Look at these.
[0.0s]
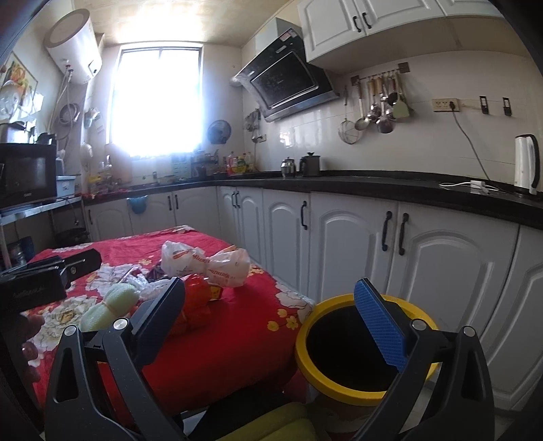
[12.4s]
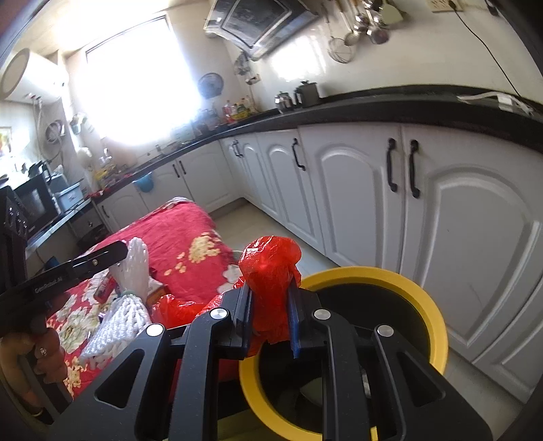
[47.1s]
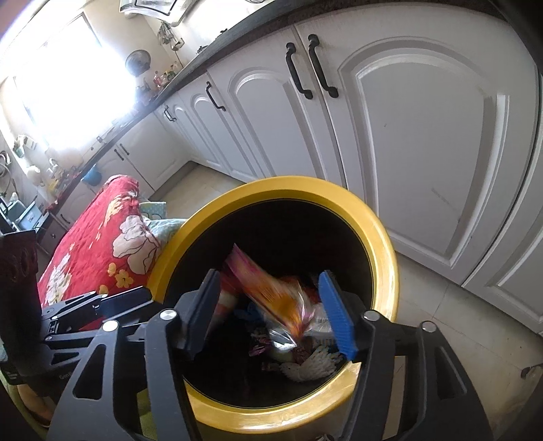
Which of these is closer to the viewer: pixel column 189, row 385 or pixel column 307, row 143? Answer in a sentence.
Pixel column 189, row 385 is the nearer one.
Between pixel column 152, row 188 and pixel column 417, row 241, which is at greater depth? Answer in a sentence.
Pixel column 152, row 188, it's more distant.
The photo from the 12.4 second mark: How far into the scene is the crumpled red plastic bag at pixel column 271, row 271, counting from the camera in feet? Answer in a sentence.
It's roughly 0.3 ft from the lens.
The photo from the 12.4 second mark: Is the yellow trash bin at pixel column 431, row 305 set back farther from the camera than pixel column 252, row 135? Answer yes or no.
No.
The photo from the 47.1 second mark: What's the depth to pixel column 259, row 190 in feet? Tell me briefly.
Roughly 0.9 ft from the viewpoint.
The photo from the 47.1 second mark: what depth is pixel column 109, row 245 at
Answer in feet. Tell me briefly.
Looks like 0.7 ft.
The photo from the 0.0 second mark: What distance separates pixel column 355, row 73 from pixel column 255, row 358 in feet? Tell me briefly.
About 5.0 ft, straight-line.
